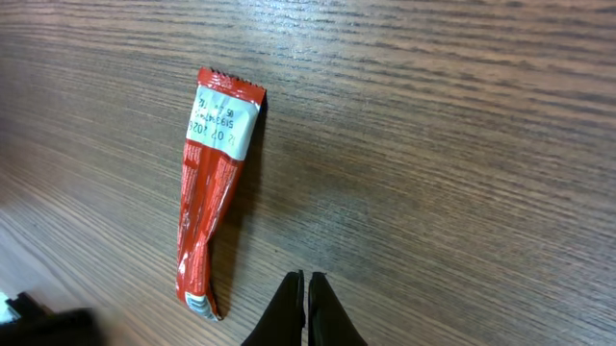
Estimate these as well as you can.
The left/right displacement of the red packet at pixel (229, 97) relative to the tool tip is 3cm left.
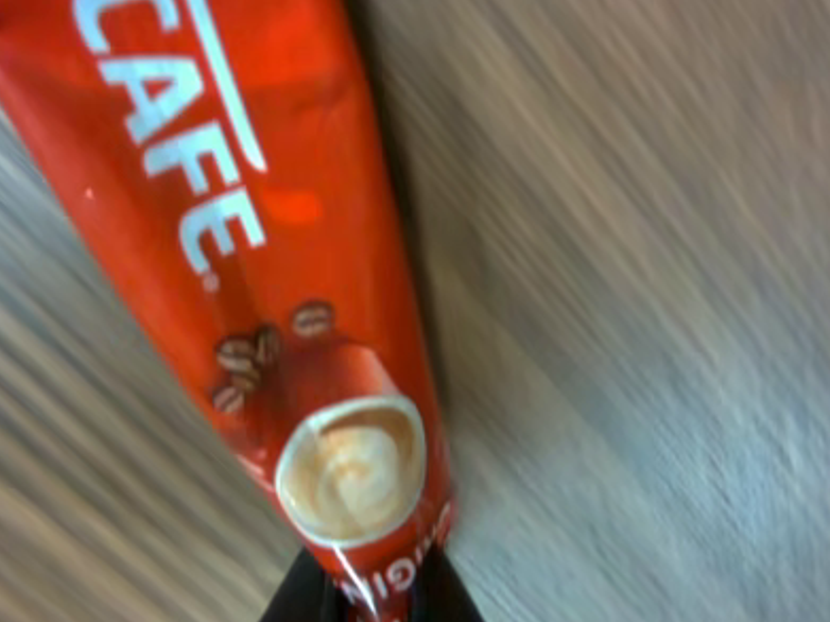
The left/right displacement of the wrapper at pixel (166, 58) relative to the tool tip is 2cm left.
